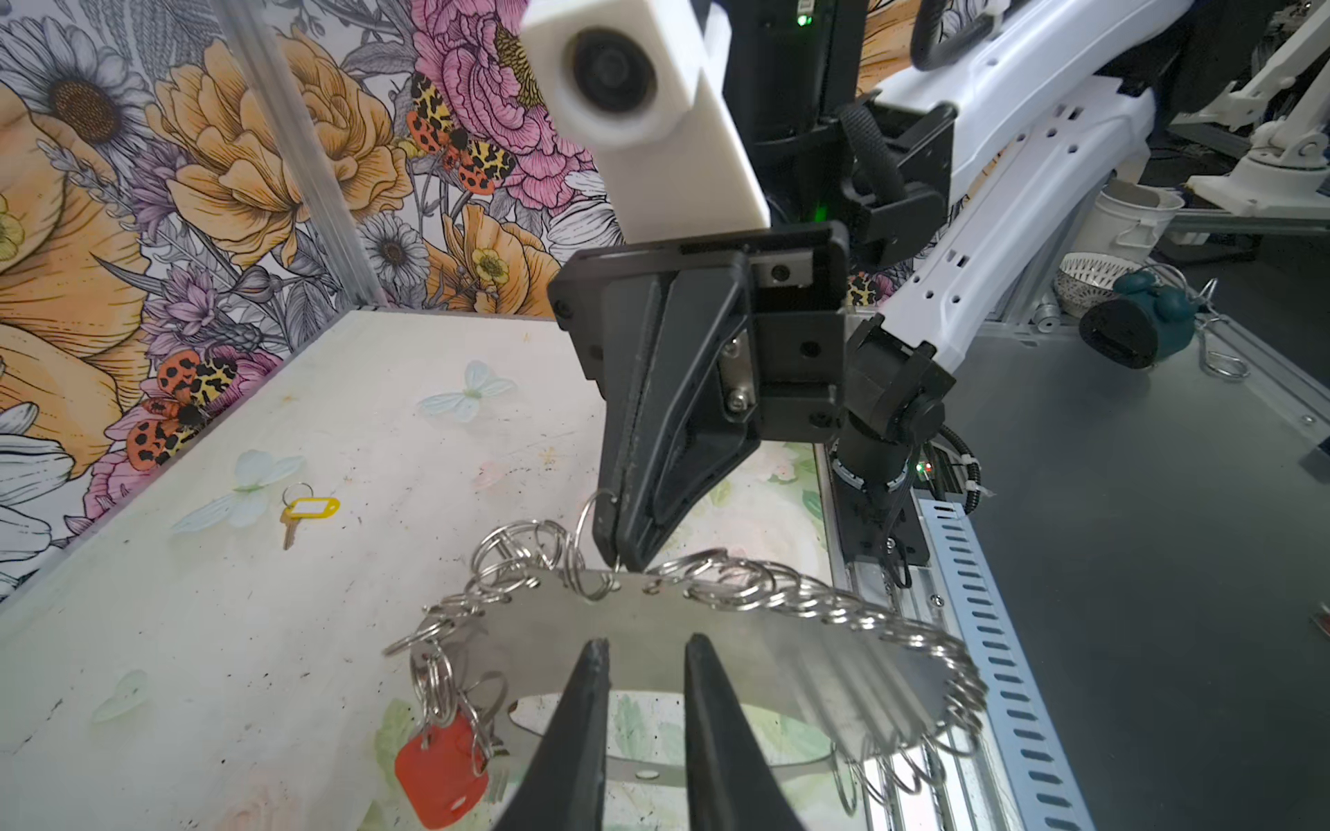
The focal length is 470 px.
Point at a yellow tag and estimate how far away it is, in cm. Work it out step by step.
Position in the image: (316, 506)
Edge pixels: (285, 508), (339, 508)
Size in pixels = 339 - 285 = 54 px
Real size ≈ 5.5 cm
Depth = focal length × real size / size in pixels = 470 × 5.5 / 54 = 47.9 cm
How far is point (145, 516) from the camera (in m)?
0.473
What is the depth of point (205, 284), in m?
0.586
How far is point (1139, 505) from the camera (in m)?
0.434
